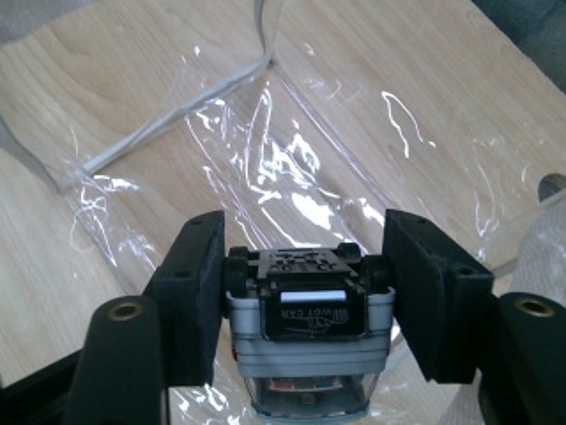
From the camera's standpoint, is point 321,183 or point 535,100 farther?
point 535,100

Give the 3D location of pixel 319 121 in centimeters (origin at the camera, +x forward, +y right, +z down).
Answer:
(31.5, 2.9, -7.4)

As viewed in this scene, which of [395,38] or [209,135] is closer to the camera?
[209,135]

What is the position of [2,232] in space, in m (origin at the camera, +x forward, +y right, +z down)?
(0.255, -0.191, 0.014)

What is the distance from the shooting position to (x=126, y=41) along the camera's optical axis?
12.29 inches

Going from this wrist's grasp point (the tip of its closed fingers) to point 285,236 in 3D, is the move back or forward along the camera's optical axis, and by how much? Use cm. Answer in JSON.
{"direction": "forward", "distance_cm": 17.0}

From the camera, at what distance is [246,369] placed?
0.089m

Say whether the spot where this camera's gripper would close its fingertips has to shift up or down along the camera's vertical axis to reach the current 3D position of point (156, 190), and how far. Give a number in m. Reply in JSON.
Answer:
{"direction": "up", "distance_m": 0.023}

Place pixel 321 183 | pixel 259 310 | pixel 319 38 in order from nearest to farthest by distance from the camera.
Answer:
pixel 259 310 < pixel 321 183 < pixel 319 38

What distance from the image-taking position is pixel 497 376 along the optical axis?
6.7 centimetres

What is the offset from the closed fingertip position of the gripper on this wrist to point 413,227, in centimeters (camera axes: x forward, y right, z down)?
(-1.9, 2.6, -0.3)

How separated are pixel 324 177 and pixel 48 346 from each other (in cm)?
22.2

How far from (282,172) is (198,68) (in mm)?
112

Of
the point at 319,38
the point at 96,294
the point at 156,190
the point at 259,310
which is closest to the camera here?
the point at 259,310

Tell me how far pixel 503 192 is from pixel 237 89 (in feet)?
0.768

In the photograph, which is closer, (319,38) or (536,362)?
(536,362)

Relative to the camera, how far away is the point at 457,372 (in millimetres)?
76

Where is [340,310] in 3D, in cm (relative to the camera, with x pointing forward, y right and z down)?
(8.6, 1.3, 2.2)

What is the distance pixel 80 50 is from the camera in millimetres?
305

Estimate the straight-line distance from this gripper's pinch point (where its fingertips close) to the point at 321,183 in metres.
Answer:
0.190

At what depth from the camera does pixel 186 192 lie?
28.1 cm

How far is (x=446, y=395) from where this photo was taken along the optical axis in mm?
265

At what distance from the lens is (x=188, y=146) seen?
0.957ft

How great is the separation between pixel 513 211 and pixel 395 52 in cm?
17.1

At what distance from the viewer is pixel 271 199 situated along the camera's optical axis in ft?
0.948

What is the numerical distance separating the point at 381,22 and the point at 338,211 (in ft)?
0.629

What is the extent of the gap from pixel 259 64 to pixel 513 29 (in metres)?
1.307
